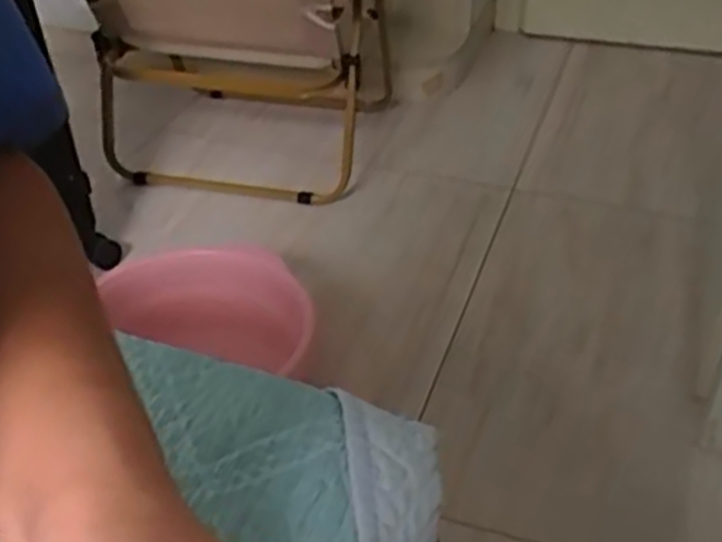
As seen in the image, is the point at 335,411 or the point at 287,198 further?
the point at 287,198

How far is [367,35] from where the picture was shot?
182.2 centimetres

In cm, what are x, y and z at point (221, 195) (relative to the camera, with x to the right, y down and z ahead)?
(-27.7, -14.9, 170.1)

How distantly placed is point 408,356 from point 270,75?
60.2 cm

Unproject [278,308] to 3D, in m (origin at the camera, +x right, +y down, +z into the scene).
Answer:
(-0.123, 0.057, 1.273)

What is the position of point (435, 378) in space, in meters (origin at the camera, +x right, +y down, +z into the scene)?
(0.131, 0.185, 1.437)

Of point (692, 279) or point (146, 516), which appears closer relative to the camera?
point (146, 516)

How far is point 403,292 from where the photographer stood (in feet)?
5.023

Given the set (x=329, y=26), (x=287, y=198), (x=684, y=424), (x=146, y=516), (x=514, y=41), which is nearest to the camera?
(x=146, y=516)

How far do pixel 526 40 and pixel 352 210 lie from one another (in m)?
0.994

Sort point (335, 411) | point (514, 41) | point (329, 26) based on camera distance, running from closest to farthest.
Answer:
point (335, 411)
point (329, 26)
point (514, 41)

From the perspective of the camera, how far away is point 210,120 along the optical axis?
1966 millimetres

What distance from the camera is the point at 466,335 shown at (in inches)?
57.09

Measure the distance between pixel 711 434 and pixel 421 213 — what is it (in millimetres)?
679

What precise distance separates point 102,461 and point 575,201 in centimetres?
161.6

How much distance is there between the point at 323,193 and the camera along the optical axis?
5.580ft

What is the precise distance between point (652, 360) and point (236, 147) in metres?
1.065

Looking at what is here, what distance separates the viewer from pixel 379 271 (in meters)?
1.566

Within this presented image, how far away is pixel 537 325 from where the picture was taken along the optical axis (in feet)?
4.519

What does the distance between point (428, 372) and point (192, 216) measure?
0.586 m

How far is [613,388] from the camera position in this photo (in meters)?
1.276

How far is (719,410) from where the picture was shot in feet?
3.694
